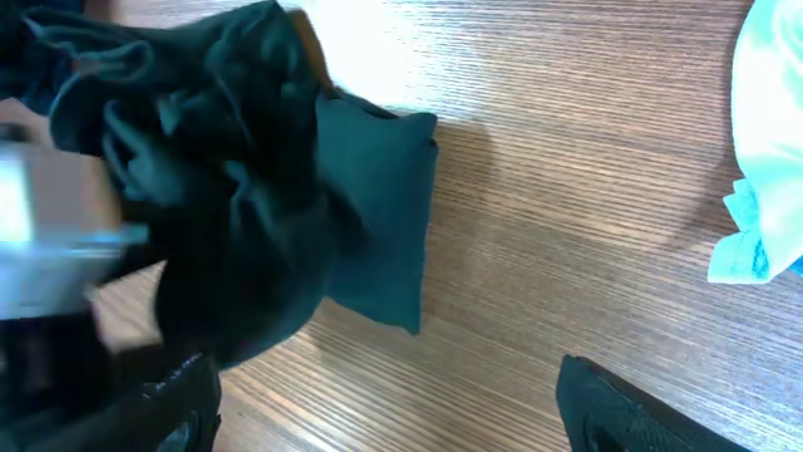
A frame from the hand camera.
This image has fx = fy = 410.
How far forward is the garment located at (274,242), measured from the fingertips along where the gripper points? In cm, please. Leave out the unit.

13.0

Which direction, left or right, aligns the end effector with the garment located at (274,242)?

left

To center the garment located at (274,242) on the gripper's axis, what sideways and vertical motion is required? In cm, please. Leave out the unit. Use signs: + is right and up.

[-7.0, -3.3]

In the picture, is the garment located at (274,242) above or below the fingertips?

above

